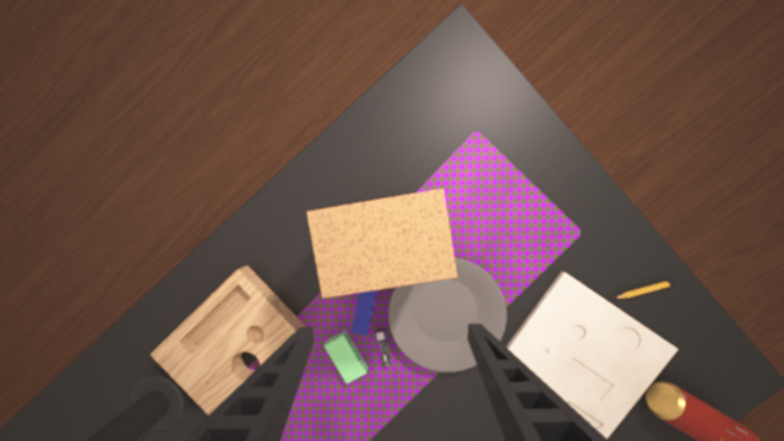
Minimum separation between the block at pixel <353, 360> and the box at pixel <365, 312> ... 0.6 inches
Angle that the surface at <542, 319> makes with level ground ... 0°
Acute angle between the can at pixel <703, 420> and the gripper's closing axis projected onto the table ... 31°
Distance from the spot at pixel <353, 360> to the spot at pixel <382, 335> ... 2.5 inches
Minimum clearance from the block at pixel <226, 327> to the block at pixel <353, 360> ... 1.1 inches
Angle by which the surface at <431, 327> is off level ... 0°
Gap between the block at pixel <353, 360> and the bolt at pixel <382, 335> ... 1.2 inches
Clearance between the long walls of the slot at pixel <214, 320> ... 1.1 inches
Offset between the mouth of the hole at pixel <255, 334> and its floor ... 0.6 inches
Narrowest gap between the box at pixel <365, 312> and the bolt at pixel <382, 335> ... 0.3 inches
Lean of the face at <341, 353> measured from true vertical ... 90°
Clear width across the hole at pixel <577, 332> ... 1.0 inches
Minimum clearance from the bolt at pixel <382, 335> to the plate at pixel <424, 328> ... 0.6 inches
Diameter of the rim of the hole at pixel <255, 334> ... 1.1 inches
